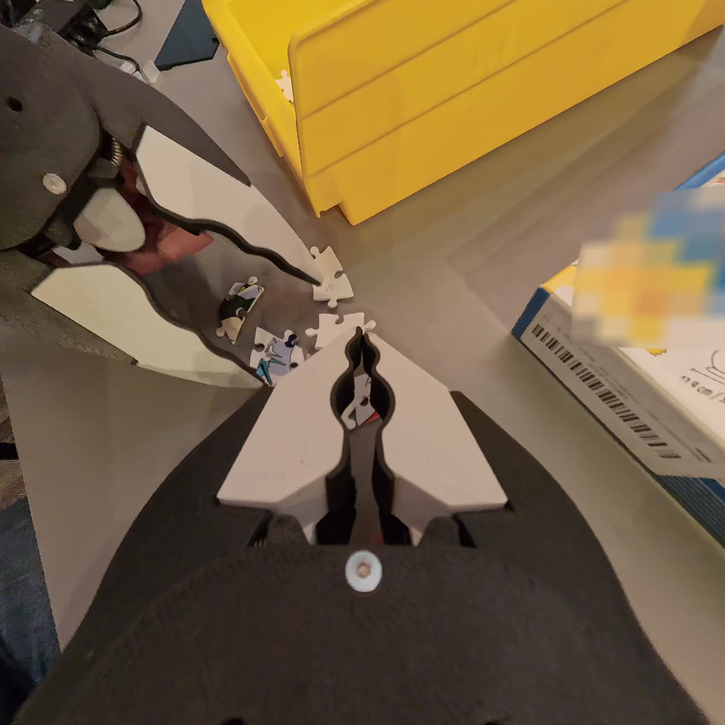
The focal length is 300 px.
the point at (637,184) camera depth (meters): 0.170
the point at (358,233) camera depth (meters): 0.198
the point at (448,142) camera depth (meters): 0.170
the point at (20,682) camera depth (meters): 0.173
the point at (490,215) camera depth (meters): 0.183
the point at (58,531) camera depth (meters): 0.176
